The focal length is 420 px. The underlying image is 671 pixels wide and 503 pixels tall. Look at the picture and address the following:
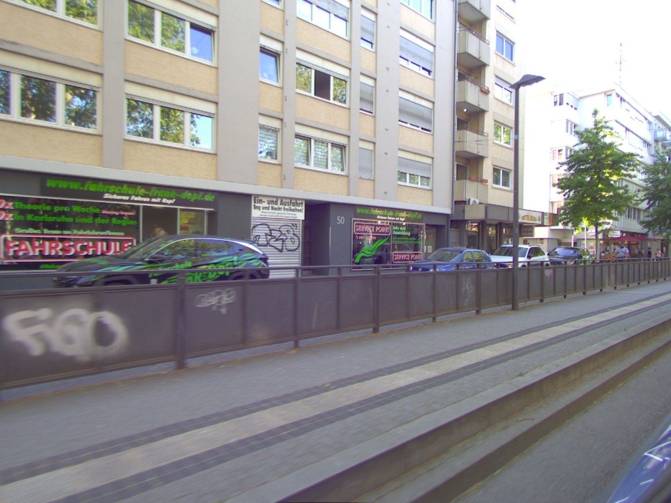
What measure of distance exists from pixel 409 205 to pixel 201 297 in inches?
674

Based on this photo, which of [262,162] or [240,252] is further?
[262,162]

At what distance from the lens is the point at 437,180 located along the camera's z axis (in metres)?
22.0

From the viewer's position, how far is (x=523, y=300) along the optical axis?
944cm

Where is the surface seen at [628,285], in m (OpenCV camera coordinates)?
(9.52, 1.07, 13.85)

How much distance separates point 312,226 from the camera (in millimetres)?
18107

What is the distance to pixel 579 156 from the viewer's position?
27014 millimetres

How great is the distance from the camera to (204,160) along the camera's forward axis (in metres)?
13.5

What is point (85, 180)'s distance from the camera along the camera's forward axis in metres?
11.2

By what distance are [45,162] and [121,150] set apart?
77.1 inches

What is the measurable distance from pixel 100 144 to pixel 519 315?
37.1 feet

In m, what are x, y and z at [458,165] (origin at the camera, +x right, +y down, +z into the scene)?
(7.80, -5.27, 26.60)

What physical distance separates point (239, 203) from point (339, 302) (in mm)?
9909

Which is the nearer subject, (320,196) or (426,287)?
(426,287)

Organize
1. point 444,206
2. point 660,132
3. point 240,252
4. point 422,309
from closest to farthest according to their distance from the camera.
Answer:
point 422,309, point 240,252, point 444,206, point 660,132

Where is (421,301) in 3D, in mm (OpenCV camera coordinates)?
(1373, 771, 6700)

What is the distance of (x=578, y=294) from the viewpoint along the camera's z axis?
10.9 meters

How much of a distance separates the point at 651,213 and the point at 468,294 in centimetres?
4638

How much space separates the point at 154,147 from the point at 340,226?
8.05m

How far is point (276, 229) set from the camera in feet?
51.1

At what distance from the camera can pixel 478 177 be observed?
25584 mm

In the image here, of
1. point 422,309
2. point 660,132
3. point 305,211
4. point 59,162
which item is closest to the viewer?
point 422,309

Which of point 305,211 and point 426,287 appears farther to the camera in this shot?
point 305,211
